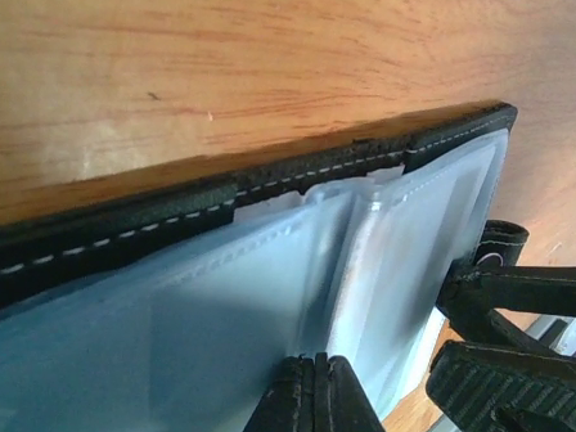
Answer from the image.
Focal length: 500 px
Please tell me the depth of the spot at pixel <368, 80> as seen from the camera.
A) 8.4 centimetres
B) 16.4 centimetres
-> A
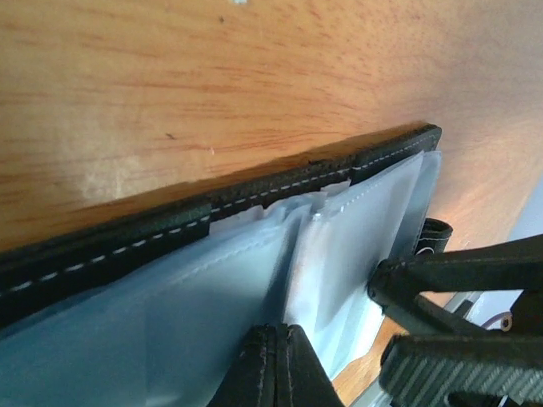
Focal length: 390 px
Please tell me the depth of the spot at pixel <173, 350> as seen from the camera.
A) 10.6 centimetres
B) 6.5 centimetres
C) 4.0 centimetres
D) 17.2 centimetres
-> B
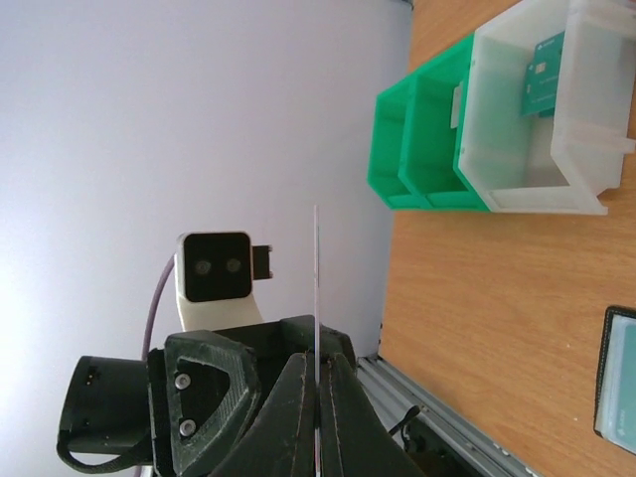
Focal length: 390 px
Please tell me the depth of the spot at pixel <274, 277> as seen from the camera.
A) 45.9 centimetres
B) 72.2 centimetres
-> B
